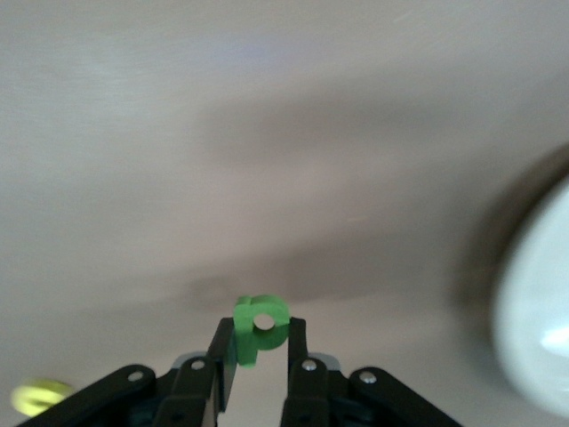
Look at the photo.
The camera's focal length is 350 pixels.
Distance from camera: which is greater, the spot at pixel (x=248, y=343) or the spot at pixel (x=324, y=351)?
The spot at pixel (x=324, y=351).

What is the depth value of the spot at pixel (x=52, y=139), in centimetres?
17.5 centimeters.

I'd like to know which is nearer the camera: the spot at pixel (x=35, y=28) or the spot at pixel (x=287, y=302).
The spot at pixel (x=35, y=28).

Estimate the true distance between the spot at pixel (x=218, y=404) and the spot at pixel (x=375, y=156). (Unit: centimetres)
14.0 centimeters.

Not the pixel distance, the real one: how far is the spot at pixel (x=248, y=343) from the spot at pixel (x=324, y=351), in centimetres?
9.4 centimeters.

